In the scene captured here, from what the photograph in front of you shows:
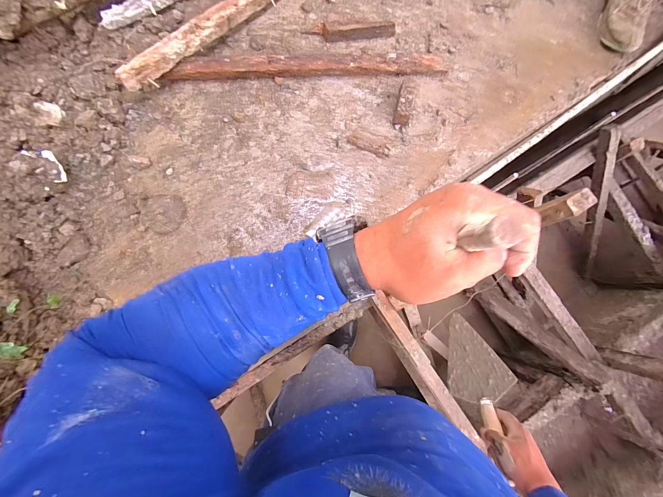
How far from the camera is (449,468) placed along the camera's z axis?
26.3cm

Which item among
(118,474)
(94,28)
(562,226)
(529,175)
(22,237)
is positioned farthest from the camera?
(562,226)

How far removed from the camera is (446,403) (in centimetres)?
86.4

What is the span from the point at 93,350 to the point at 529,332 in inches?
46.00

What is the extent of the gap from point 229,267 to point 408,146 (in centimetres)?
76.8

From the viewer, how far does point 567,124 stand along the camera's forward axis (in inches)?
50.59

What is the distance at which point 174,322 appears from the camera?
8.59 inches

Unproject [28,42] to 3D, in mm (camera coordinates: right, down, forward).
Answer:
(-829, -563, 793)

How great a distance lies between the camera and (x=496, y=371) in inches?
26.35

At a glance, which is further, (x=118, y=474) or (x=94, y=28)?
(x=94, y=28)

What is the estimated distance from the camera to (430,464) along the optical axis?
25.8 cm

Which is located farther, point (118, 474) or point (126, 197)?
point (126, 197)

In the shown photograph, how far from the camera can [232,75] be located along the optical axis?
84.3 centimetres

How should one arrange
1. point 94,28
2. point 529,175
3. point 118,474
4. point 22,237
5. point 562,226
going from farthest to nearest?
1. point 562,226
2. point 529,175
3. point 94,28
4. point 22,237
5. point 118,474

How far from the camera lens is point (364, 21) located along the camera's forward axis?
855mm

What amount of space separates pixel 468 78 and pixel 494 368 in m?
0.827

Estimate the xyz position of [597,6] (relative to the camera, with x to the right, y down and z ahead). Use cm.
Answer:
(82.4, -75.0, 89.8)

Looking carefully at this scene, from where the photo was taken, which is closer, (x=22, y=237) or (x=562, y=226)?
(x=22, y=237)

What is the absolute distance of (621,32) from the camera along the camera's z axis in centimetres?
85.0

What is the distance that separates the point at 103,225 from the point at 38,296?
23.1cm

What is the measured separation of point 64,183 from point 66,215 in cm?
8.8

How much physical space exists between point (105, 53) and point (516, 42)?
1256 millimetres

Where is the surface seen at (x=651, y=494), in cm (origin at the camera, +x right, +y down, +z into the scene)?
(87.7, 67.3, 79.4)
